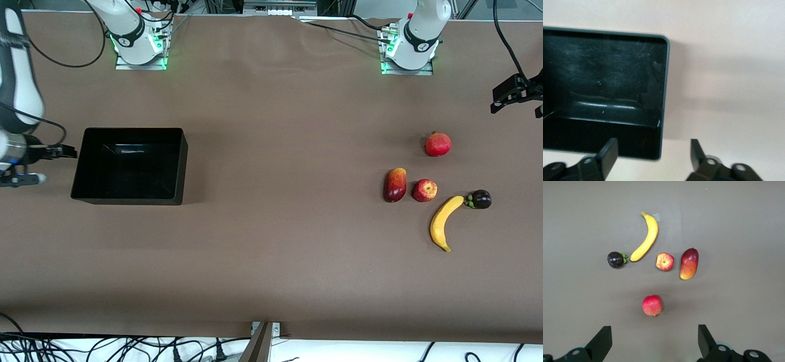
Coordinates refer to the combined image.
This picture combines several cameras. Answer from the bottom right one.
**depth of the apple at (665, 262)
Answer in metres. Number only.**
0.521

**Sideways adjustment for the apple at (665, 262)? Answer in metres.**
right 0.010

